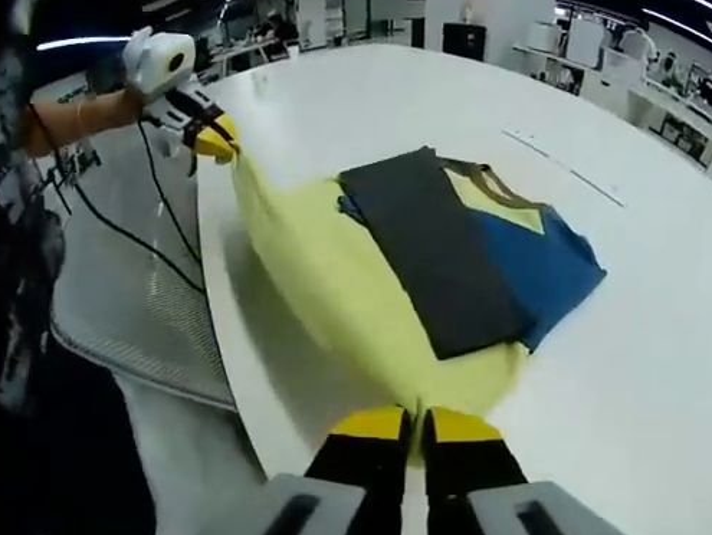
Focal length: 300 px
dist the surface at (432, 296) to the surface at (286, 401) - 16 centimeters
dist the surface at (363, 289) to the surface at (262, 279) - 12 centimeters
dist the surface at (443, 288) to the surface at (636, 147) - 70 centimeters
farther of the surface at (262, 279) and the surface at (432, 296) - The surface at (262, 279)
